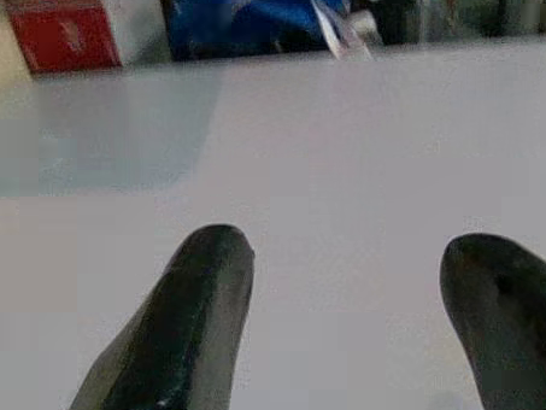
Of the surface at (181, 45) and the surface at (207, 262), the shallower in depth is the surface at (207, 262).
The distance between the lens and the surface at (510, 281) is 7.5cm.
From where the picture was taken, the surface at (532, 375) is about 6.6cm away.
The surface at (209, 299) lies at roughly 7.1cm from the camera.
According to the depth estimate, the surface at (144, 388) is 5.9cm from the camera.
